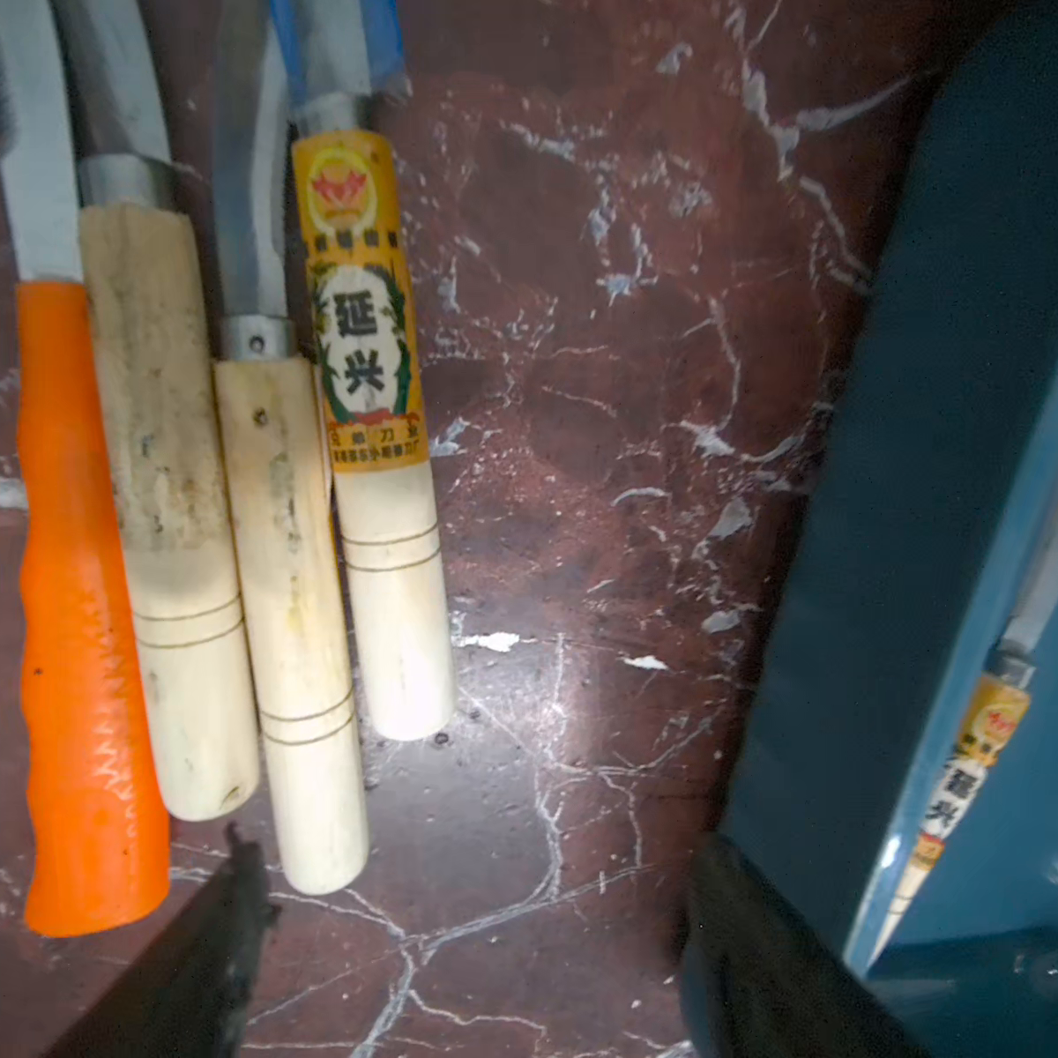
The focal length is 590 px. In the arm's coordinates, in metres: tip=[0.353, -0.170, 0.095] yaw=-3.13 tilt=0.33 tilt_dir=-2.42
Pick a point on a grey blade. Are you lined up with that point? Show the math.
Grey blade: pixel (107, 49)
Going straight down, the gripper lands at: (423, 687)
Offset right in the image ≈ -0.056 m
Offset up in the image ≈ 0.128 m
Image right, in the arm's axes = (cos(yaw), sin(yaw)) = (cos(-3.13), sin(-3.13)) = (-1.000, -0.012)
Image up, in the arm's axes = (-sin(yaw), cos(yaw)) = (0.012, -1.000)
Move = offset right × image right + offset up × image up = -0.056 × (-1.000, -0.012) + 0.128 × (0.012, -1.000) = (0.058, -0.127) m
Goal = tip + move = (0.353, -0.170) + (0.058, -0.127) = (0.411, -0.297) m
Distance to move = √(0.058² + (-0.127)²) = 0.140 m
Lined up (within 0.02 m)? 0.140 ≥ 0.02, so no
